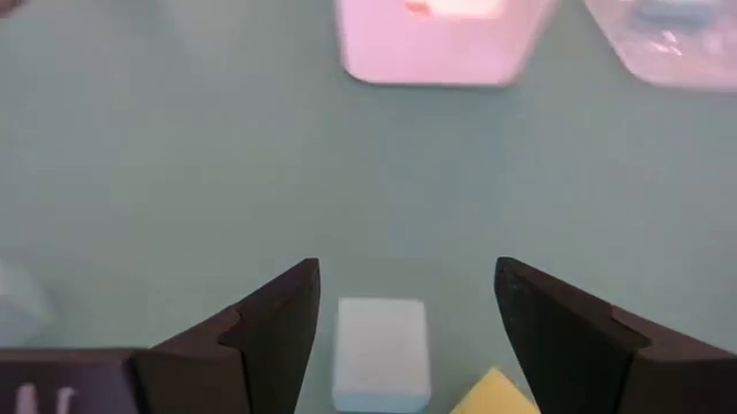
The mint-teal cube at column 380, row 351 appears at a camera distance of five inches.
